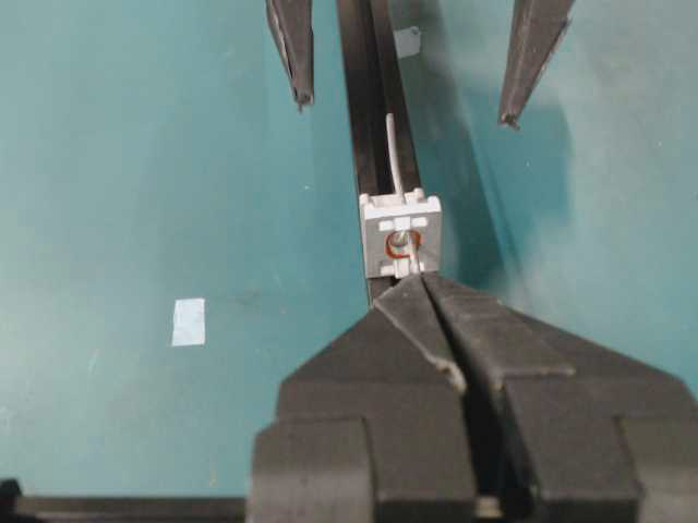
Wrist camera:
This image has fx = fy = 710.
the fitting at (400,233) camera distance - 18 centimetres.
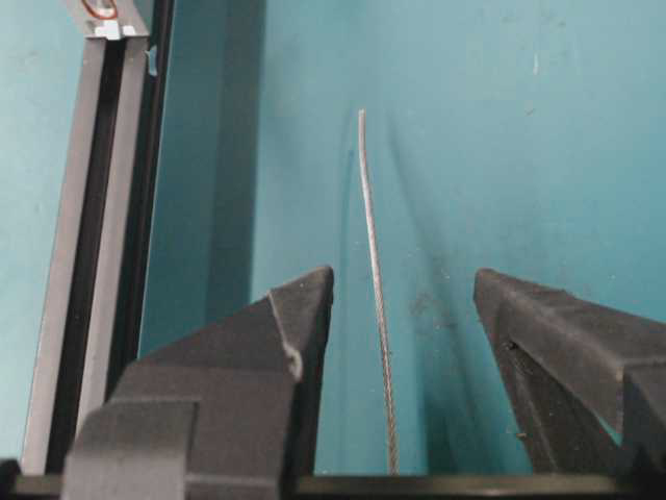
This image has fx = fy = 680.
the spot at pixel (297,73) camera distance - 24 centimetres.
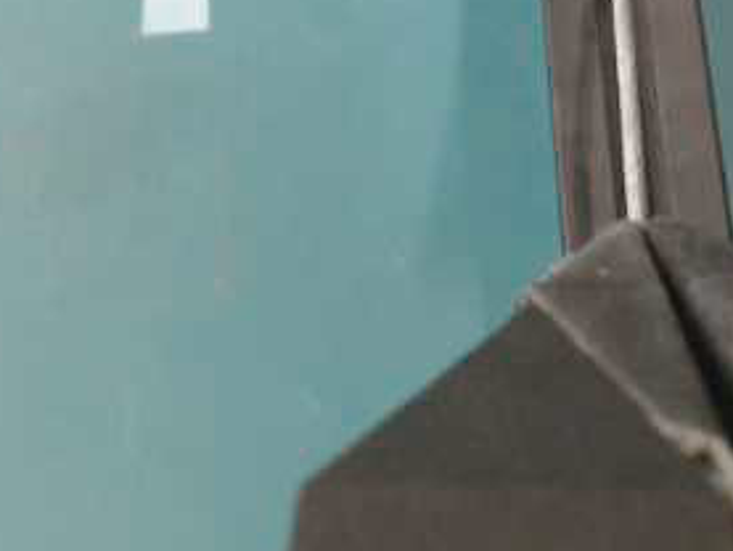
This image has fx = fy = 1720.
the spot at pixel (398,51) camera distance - 26 centimetres.
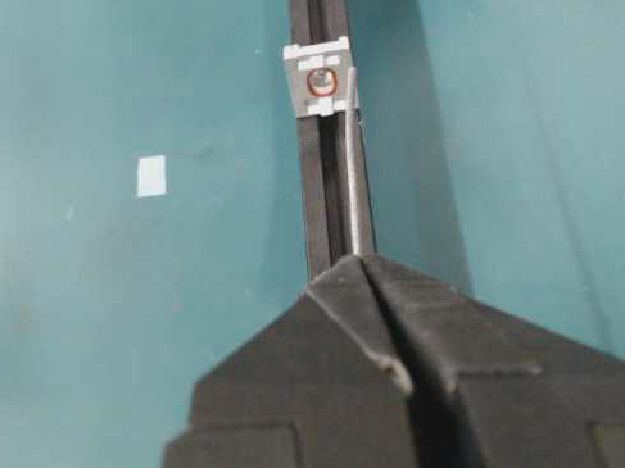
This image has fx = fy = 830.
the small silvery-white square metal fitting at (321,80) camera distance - 25 centimetres.
